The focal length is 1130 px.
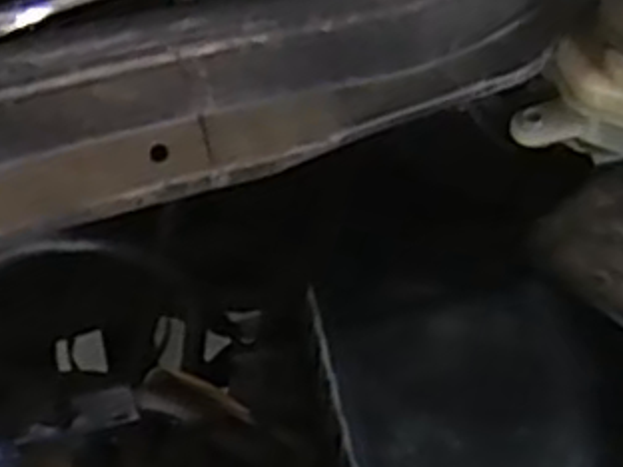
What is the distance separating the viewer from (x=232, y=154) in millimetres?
500

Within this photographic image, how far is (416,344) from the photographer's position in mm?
505

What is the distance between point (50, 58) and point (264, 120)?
0.099 meters

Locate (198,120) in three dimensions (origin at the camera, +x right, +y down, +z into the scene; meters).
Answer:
(-0.048, -0.049, 0.507)

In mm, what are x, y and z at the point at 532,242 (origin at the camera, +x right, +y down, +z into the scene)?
(109, 4, 549)

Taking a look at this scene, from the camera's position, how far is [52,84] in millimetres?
458

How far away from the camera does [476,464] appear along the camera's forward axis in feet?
1.532

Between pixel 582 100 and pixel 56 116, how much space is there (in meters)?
0.239

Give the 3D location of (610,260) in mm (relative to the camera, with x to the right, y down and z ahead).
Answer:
(143, 12, 526)

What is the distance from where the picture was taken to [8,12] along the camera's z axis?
17.48 inches

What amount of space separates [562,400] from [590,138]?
5.48 inches

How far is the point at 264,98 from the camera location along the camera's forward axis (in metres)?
0.507

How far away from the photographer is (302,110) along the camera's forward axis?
0.505 meters

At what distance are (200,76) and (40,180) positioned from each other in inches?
3.26

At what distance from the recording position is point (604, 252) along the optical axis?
53.0 centimetres

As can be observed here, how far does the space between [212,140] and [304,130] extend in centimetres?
4.0

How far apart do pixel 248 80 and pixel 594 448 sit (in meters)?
0.221

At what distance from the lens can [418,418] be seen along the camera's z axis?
0.481m
